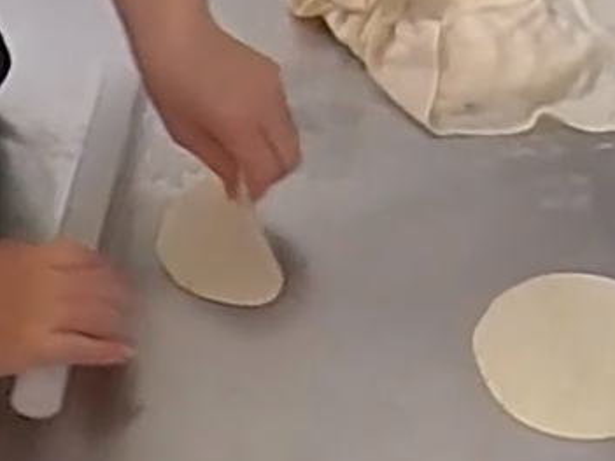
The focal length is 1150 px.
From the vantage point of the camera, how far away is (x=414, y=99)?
2.823ft

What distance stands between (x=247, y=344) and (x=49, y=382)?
153 mm

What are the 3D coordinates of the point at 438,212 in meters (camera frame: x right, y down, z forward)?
(0.092, -0.012, 0.799)

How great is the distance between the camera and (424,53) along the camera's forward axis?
2.883ft

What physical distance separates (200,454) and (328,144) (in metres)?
0.279

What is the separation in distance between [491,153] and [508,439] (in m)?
0.245

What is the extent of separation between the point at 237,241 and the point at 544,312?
20.2 centimetres

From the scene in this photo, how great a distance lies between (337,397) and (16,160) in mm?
341

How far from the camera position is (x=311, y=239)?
2.609 ft

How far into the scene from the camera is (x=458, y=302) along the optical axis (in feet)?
2.431

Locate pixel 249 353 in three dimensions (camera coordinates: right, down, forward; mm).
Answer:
(-37, 81, 767)

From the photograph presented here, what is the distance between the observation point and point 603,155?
32.43 inches

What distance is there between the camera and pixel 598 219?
77.8cm

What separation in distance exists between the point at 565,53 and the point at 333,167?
20.4 cm

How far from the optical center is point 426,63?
0.875 m

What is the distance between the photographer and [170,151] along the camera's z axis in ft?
2.641

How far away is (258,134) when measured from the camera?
2.402ft

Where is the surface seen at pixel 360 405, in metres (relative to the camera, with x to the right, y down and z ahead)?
(0.032, 0.107, 0.700)
